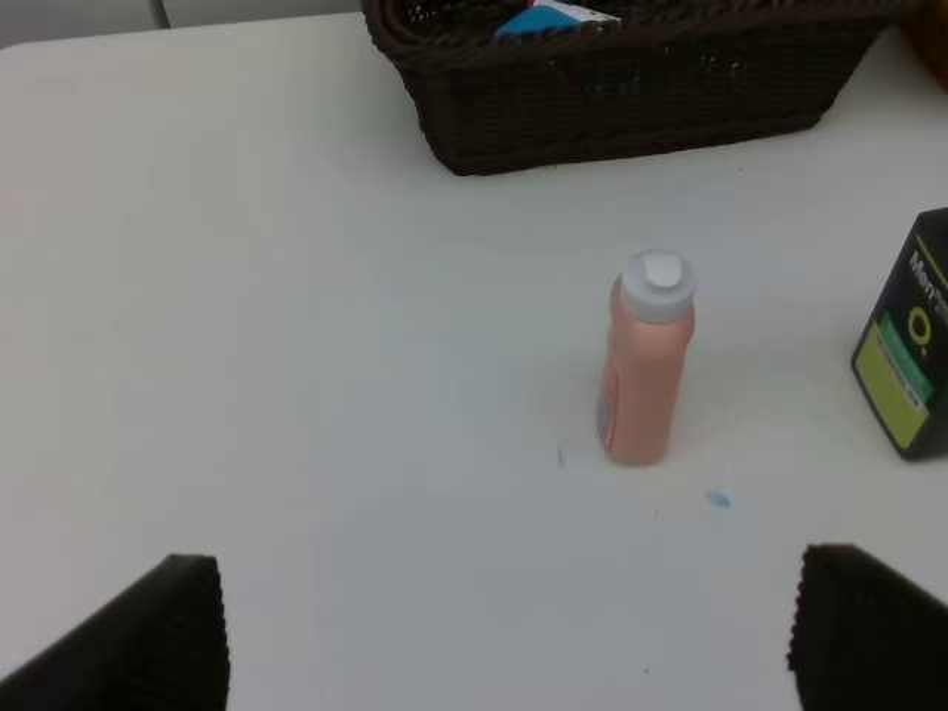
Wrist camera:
[request] width of the pink bottle? [centimetres] Answer in JSON.
[reply] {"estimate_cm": 3.1}
[request] Ranking the pink bottle and the dark basket seen at (689, 73) by distance from the camera, which comes out farther? Answer in JSON.
[reply] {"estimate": "dark basket"}
